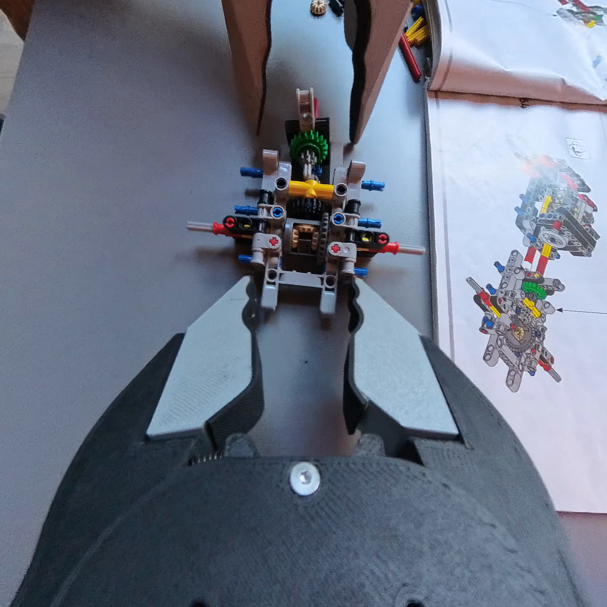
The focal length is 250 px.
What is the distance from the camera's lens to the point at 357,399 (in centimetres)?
7.0

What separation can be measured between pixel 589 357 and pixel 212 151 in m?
0.262

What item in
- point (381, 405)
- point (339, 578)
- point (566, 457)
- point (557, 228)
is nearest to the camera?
point (339, 578)

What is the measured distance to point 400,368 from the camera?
7.9cm

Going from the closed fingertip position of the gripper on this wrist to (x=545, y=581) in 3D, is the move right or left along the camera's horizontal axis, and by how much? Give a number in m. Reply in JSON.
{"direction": "right", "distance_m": 0.039}

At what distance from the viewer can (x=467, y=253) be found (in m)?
0.157

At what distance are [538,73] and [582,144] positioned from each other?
2.24 inches

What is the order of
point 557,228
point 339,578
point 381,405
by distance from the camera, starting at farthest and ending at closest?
point 557,228, point 381,405, point 339,578

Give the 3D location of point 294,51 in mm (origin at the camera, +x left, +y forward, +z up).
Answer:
(7, 191, 189)

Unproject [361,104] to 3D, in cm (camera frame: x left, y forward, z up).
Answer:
(-3.4, 15.0, 11.7)

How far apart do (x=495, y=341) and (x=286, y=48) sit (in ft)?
0.822

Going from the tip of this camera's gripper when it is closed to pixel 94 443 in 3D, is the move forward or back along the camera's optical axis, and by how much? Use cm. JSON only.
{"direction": "back", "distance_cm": 9.4}

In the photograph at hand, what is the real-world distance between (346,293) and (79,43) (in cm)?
26.4

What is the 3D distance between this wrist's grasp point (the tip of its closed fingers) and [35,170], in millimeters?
186

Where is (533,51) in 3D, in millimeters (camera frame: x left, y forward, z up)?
(-162, 180, 178)

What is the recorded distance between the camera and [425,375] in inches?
3.02

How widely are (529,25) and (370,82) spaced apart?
0.524ft

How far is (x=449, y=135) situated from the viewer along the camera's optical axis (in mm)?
175

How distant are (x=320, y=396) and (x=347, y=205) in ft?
0.352

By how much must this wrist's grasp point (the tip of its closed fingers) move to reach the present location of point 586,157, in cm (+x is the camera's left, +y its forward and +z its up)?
(-19.3, 2.1, 8.5)

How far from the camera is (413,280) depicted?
157mm

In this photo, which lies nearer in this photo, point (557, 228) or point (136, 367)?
point (136, 367)

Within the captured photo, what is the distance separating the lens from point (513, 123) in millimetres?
178

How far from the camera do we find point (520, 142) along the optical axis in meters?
0.175

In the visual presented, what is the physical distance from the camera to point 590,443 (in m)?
0.137

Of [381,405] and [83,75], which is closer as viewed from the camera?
[381,405]
